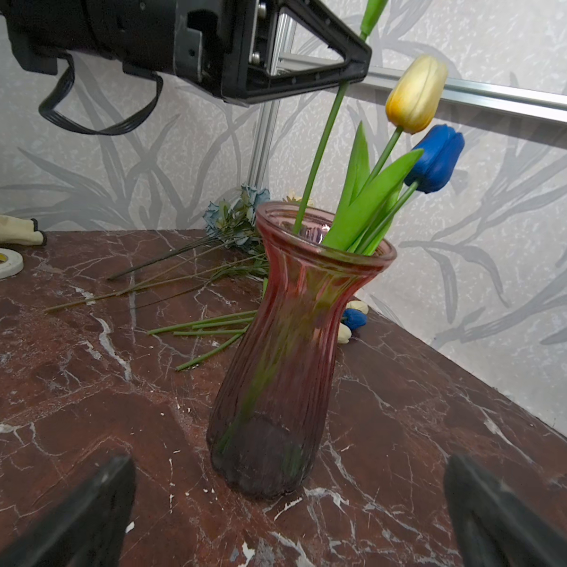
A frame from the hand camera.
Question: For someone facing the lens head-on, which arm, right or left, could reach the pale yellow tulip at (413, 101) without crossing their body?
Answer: Left

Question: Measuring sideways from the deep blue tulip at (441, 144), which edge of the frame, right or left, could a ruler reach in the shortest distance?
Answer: Right

